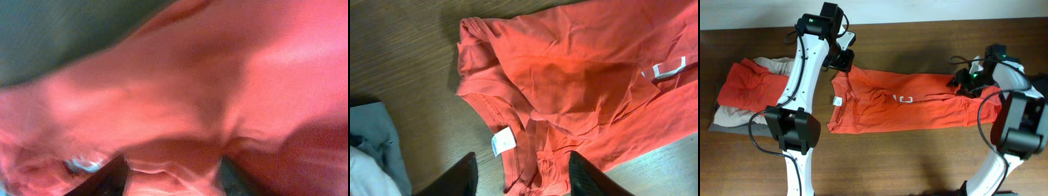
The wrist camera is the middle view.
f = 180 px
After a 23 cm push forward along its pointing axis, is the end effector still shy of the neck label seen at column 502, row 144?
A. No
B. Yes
A
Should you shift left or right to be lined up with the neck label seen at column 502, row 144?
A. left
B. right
A
